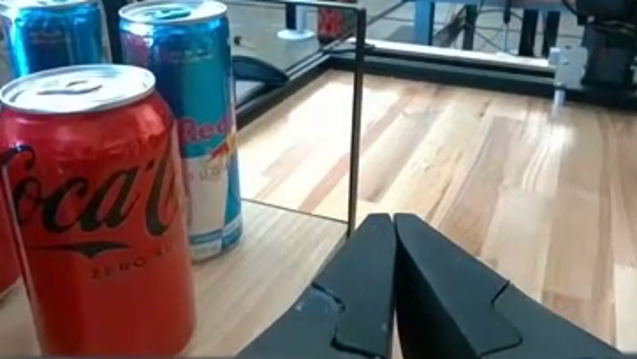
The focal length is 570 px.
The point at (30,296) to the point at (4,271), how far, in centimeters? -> roughly 7.6 cm
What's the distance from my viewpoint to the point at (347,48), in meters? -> roughly 0.831 m
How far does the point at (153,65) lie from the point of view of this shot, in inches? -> roughly 10.8 in
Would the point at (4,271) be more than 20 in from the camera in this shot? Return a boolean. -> false
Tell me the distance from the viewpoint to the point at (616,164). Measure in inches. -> roughly 21.0 in
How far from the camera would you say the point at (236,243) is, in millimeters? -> roughly 342 mm
